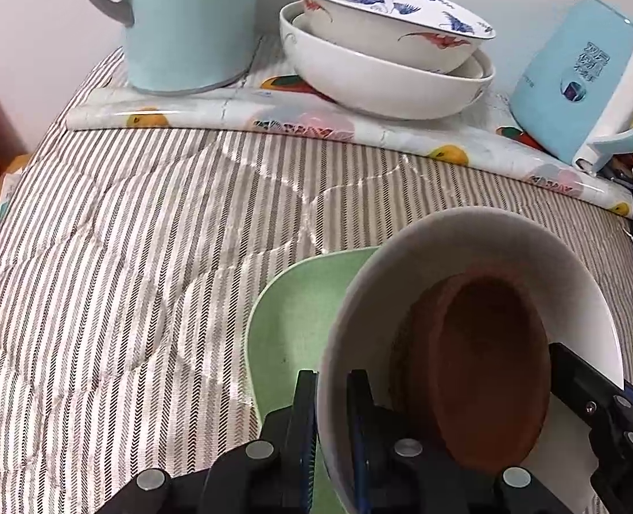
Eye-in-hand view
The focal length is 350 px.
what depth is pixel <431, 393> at 8.2 cm
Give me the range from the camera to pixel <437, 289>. 10.0 cm
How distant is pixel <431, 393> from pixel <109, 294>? 18.7 cm
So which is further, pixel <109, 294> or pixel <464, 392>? Pixel <109, 294>
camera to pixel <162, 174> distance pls 23.5 cm
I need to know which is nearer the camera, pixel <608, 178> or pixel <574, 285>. Pixel <574, 285>
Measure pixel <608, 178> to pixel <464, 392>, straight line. 41.7 cm
